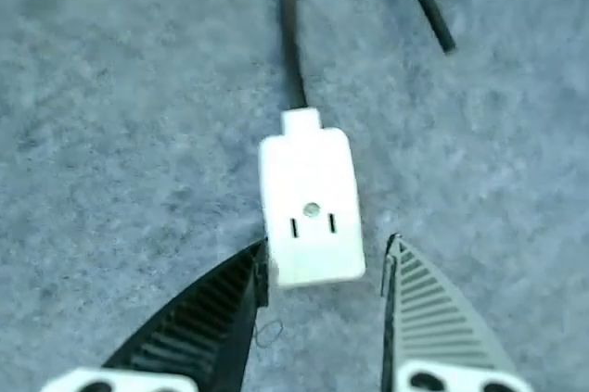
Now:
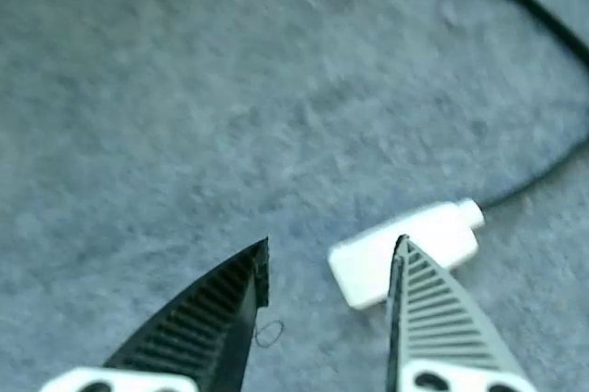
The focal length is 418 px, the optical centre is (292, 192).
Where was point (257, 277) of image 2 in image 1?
on the gripper
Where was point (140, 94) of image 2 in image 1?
out of view
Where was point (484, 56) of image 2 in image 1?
out of view
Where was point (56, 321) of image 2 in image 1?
out of view
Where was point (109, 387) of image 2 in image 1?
on the gripper
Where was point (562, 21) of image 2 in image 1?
out of view
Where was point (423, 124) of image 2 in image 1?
out of view
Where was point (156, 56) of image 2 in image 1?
out of view
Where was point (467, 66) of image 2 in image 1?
out of view
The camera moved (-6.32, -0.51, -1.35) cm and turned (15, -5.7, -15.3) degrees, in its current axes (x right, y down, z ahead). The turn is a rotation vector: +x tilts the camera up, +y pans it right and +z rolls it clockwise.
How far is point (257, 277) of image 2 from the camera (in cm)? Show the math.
Same point in image 1: it moves with the camera, so can't triangulate
Depth: about 11.7 cm
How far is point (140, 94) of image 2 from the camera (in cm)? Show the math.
Same point in image 1: out of view, so can't triangulate
Depth: about 19.3 cm
